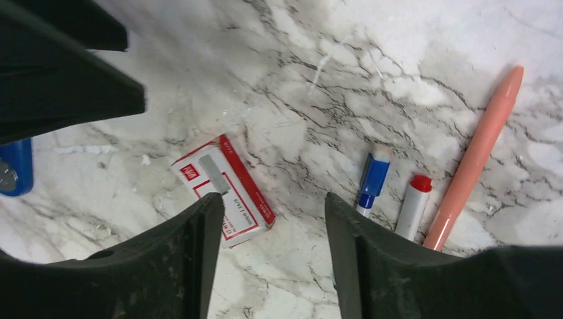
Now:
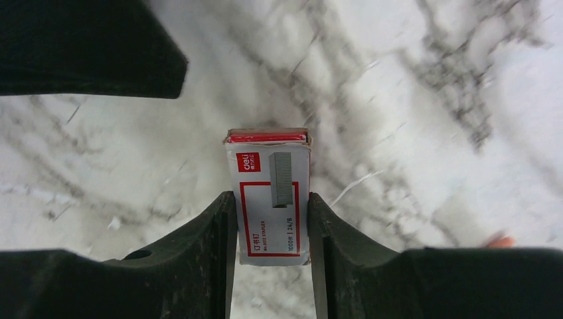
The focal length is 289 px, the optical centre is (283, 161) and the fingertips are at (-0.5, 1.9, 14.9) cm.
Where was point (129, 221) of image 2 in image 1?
[154, 155]
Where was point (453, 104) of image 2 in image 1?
out of view
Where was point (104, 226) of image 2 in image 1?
[139, 165]
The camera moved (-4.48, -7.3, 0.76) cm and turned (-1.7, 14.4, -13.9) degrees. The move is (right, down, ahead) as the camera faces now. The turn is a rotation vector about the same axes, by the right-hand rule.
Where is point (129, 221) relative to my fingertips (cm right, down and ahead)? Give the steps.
Match in image 1: (154, 155)
Lens distortion: small
Without the rotation = (154, 155) rotated by (1.7, -14.4, 13.9) degrees = (61, 99)
Disparity in y = 99 - 221 = -122 px
Pixels from centre = 99 - 161 = -62 px
Depth = (focal length * move down - pixels from centre * move ahead) / disparity = (289 * (-7.3) - (-62) * 0.76) / (-122) = (-2109.7 - (-47.12)) / (-122) = -2062.58 / (-122) = 16.9 cm
Right of the camera = (x - centre x) * depth / focal length = (129 - 283) * 16.9 / 289 = -9.0 cm
Down from the camera = (y - centre y) * depth / focal length = (221 - 161) * 16.9 / 289 = 3.5 cm
From the fingertips = (right, down, depth) - fingertips = (-9.0, 3.5, 16.9) - (-0.5, 1.9, 14.9) = (-8.5, 1.6, 2.0) cm
Is that point where the fingertips would close? no
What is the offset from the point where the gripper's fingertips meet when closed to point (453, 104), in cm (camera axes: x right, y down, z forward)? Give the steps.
Match in image 1: out of view, so can't triangulate
Estimated depth: about 14.6 cm
Right of the camera = (x - centre x) * depth / focal length = (453 - 283) * 14.6 / 289 = 8.6 cm
Down from the camera = (y - centre y) * depth / focal length = (104 - 161) * 14.6 / 289 = -2.9 cm
From the fingertips = (right, down, depth) - fingertips = (8.6, -2.9, 14.6) - (-0.5, 1.9, 14.9) = (9.1, -4.8, -0.3) cm
Is that point where the fingertips would close? no
